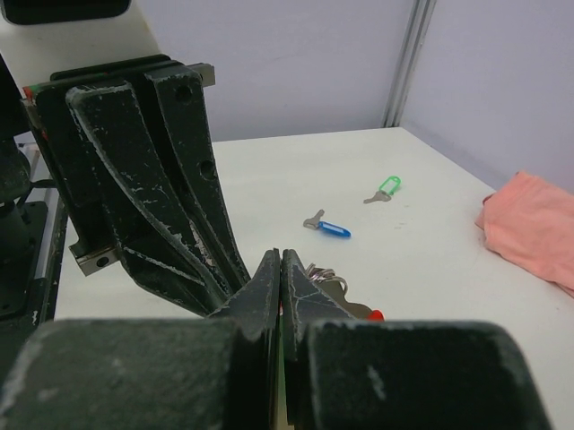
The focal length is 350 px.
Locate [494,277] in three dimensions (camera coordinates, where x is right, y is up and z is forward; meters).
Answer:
(0.269, -0.079, 0.449)

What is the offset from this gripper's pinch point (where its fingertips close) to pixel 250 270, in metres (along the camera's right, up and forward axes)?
(-0.042, -0.048, 0.272)

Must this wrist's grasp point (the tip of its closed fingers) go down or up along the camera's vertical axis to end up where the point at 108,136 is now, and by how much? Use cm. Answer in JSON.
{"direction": "up", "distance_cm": 4.5}

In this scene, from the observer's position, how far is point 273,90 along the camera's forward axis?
73.1 centimetres

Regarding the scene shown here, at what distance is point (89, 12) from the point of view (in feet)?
0.41

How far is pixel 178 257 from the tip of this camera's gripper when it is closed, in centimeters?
5.0

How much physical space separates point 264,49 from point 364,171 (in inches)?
12.09

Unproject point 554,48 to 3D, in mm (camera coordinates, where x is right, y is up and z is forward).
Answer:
(410, 256, 531)

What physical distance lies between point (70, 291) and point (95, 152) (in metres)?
0.31

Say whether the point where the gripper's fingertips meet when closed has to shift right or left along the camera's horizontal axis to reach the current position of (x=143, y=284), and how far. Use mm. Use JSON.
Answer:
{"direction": "left", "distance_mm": 70}

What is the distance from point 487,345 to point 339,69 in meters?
0.81

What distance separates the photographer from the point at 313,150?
2.281 feet

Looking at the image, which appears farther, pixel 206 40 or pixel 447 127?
pixel 447 127

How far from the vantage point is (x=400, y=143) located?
0.76 metres

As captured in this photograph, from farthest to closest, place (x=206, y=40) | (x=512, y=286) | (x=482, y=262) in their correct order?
(x=206, y=40), (x=482, y=262), (x=512, y=286)

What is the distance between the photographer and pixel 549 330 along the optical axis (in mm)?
388

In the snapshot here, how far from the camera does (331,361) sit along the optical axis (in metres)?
0.03

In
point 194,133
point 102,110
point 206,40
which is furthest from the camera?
point 206,40

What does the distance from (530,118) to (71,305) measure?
0.71 meters

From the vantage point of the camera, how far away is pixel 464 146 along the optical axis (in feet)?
2.33

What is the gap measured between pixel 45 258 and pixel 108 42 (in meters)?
0.37

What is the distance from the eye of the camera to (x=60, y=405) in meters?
0.03

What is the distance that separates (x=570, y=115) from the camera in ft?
1.72

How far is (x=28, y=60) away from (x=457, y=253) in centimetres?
49.6

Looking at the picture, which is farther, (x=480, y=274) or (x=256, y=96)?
(x=256, y=96)

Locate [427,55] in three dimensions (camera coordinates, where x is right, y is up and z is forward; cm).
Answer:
(30.7, 35.1, 76.0)

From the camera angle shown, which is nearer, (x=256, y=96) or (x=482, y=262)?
(x=482, y=262)
